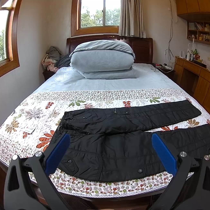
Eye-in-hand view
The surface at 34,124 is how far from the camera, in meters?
approximately 0.506 meters
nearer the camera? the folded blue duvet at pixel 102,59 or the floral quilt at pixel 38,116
the floral quilt
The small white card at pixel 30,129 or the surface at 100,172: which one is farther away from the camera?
the small white card at pixel 30,129
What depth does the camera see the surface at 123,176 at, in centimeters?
approximately 28.9 centimeters
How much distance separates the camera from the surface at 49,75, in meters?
approximately 1.799 meters
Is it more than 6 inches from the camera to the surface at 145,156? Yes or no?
yes
